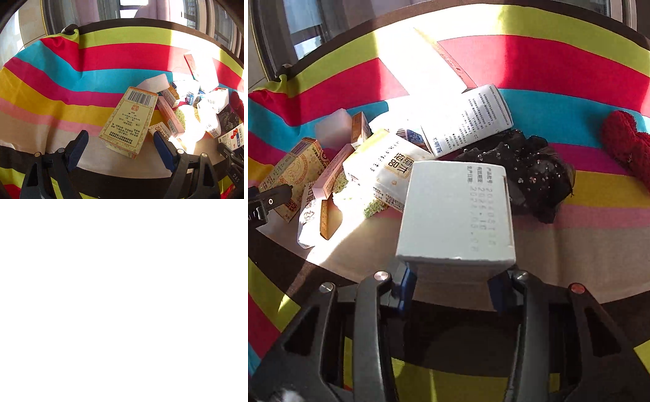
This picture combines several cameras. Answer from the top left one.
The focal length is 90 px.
Would you say the striped cloth at (76,79) is behind the spot at pixel (50,100), depth-wise, from the camera's view? Return a boolean.
=> true
Estimate the distance between the camera and the spot at pixel (156,56). Report lengths in m. Digits only.
=> 0.180
I'd like the distance from the camera to the spot at pixel (99,163). Report lengths in m. Digits only.
=> 0.122
Is the spot at pixel (93,52) farther from the camera than the yellow box at (131,121)? Return a boolean.
=> true
Say whether the spot at pixel (137,106) sits closer to the lens than the spot at pixel (161,71) does. Return a boolean.
=> true
